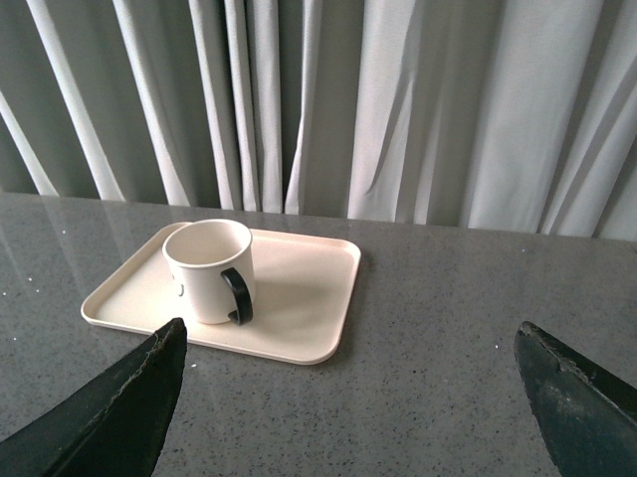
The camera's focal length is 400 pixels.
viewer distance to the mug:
18 inches
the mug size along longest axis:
5 inches
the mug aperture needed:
3 inches
